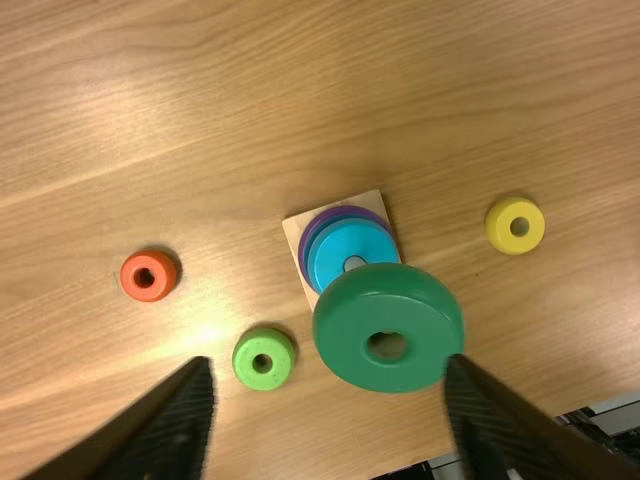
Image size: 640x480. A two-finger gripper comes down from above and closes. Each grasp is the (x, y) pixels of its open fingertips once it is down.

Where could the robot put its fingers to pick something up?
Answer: [[131, 240], [172, 306]]

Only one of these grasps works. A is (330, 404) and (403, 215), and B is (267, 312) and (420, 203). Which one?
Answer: A

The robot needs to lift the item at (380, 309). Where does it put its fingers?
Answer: [[298, 360], [456, 266]]

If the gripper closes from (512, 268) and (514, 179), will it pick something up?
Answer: Yes

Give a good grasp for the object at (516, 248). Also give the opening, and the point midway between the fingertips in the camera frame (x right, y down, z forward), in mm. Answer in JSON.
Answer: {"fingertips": [[502, 263], [517, 186]], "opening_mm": 69, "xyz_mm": [165, -11, 344]}

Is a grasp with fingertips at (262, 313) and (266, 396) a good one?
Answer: Yes

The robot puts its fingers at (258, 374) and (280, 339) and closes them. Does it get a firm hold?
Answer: No

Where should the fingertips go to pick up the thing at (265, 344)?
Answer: [[223, 346], [306, 363]]

